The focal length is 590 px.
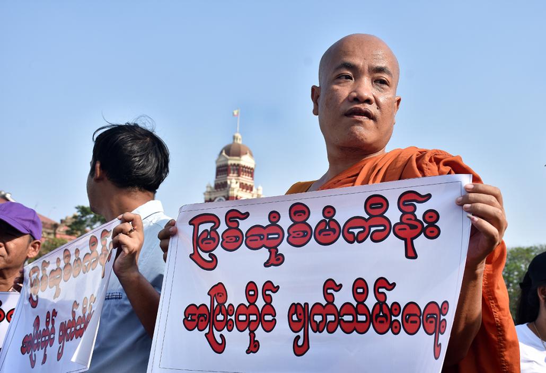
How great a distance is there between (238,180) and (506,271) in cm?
4496

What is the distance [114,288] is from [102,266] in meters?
0.13

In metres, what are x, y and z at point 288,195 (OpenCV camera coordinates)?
(0.05, 0.03, 1.99)

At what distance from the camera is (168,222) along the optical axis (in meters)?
2.26

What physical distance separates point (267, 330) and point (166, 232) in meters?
0.63

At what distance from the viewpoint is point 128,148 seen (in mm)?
2809

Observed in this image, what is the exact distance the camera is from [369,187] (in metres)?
1.83

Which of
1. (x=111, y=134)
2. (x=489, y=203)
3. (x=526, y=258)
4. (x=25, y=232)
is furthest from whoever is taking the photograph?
(x=526, y=258)

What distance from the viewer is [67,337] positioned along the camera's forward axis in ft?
8.02

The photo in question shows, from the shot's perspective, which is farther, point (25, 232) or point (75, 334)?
point (25, 232)

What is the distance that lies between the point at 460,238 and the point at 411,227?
15 centimetres

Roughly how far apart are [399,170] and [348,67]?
50 centimetres

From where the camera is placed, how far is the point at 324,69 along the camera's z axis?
2365 millimetres

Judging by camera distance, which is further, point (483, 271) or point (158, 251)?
point (158, 251)

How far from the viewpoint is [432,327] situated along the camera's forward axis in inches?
62.1

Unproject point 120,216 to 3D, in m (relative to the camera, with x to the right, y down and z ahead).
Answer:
(-0.60, 0.12, 2.30)

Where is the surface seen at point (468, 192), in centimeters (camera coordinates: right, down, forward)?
(55, 2, 165)

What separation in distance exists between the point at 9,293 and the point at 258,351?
2096 mm

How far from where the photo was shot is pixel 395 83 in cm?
226

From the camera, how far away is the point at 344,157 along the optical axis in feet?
7.61

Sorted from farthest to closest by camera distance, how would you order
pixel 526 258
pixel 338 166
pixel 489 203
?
1. pixel 526 258
2. pixel 338 166
3. pixel 489 203

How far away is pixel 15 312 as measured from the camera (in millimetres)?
2906

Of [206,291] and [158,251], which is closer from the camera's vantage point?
[206,291]
